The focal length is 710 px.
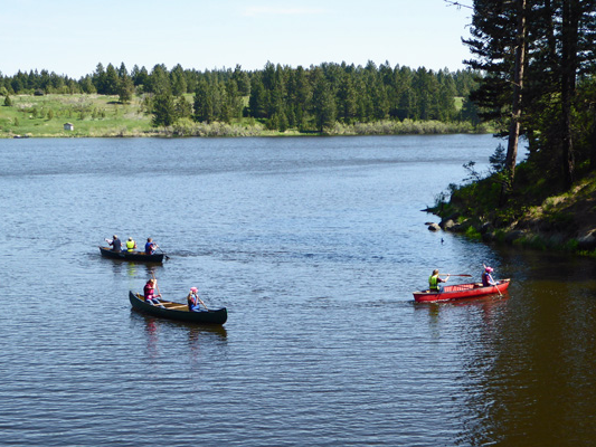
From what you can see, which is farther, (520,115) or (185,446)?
(520,115)

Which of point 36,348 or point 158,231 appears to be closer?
point 36,348

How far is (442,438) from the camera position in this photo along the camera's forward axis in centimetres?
2342

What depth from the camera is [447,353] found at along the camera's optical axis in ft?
104

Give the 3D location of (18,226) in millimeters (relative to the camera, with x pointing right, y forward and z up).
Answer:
(-28031, 71549, -282)

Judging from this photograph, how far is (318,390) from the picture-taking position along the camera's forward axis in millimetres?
27582

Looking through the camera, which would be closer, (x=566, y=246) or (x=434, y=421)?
(x=434, y=421)

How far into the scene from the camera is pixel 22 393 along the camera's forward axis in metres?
28.0

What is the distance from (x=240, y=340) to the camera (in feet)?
113

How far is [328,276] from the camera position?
47120 mm

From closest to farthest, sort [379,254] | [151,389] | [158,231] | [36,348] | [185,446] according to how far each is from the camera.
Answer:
[185,446]
[151,389]
[36,348]
[379,254]
[158,231]

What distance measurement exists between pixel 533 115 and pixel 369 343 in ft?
101

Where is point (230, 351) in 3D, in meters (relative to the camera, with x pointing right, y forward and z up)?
(-3.11, 32.81, -5.94)

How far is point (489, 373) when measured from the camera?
2915 cm

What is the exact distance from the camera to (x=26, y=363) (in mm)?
31424

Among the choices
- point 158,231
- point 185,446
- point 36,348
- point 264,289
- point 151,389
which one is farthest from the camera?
point 158,231

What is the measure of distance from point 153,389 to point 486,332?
54.2ft

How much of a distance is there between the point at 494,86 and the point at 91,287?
3904cm

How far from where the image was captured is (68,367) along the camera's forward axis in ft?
101

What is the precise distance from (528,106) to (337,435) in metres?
40.1

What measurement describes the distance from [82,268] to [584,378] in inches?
1421

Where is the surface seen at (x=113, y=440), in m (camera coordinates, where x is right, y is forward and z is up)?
(-6.16, 23.74, -7.27)

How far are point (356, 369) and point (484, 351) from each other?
21.0ft
